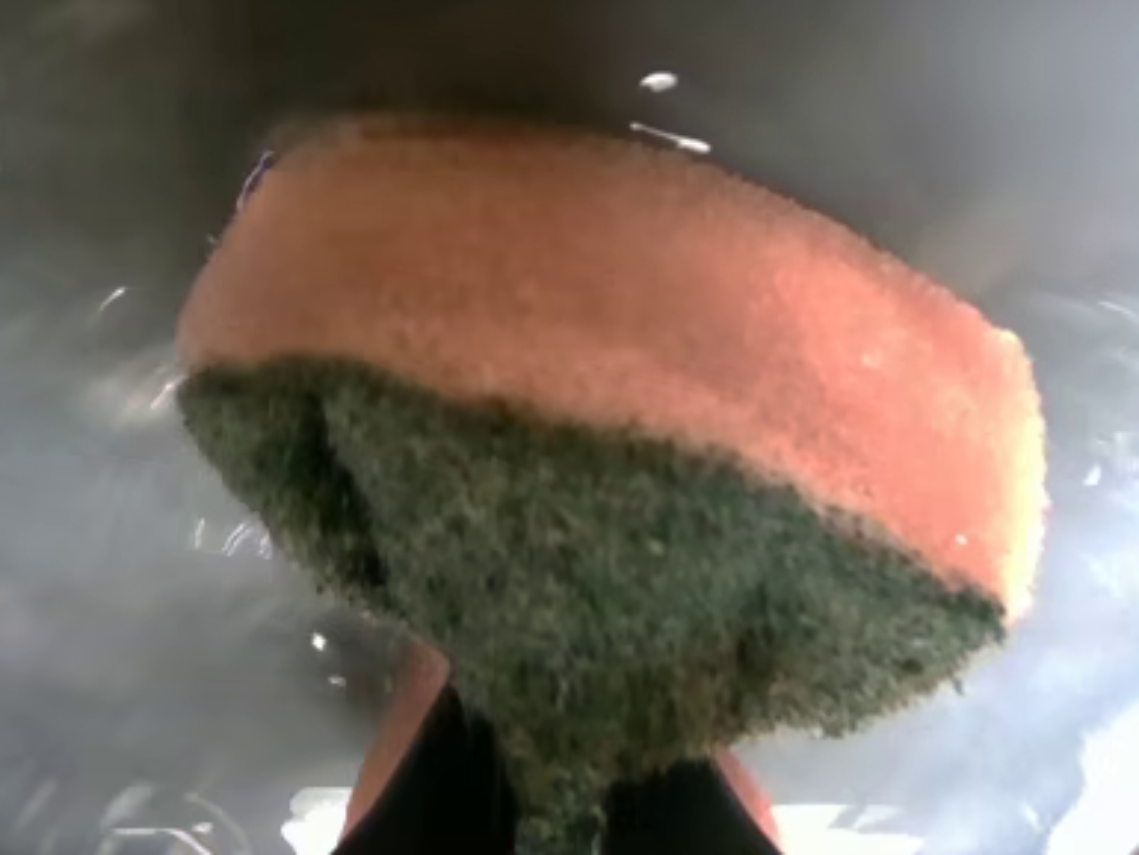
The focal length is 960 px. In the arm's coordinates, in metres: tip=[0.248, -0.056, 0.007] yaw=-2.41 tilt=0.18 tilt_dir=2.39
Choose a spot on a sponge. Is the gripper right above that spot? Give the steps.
Sponge: at (613, 356)
Where the gripper would land: (547, 616)
Error right in the picture ≈ 0.004 m
Error up in the picture ≈ 0.046 m
Picture right, in the arm's axes = (cos(yaw), sin(yaw)) = (cos(-2.41), sin(-2.41)) = (-0.744, -0.668)
Picture up, in the arm's axes = (-sin(yaw), cos(yaw)) = (0.668, -0.744)
Move = error right * picture right + error up * picture up = 0.004 * (-0.744, -0.668) + 0.046 * (0.668, -0.744) = (0.028, -0.037) m
New position = tip + move = (0.248, -0.056) + (0.028, -0.037) = (0.276, -0.093) m
Distance to move = sqrt(0.028^2 + (-0.037)^2) = 0.046 m
Lined up (within 0.02 m)? 0.046 >= 0.02, so no
